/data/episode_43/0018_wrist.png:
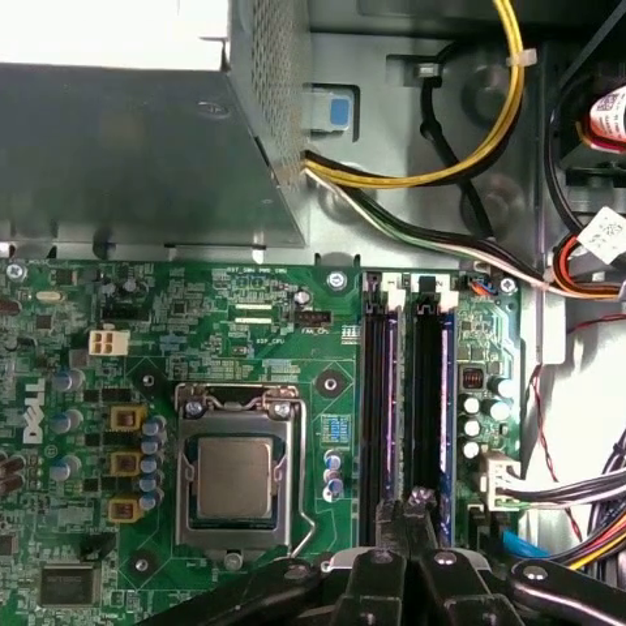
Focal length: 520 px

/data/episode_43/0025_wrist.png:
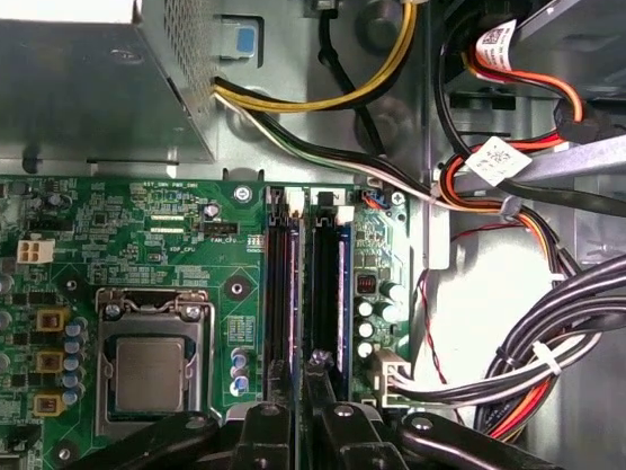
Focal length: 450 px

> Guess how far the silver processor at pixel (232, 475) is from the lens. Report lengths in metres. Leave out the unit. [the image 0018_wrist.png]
0.206
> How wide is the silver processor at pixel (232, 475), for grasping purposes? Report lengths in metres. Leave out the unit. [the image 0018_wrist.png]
0.030
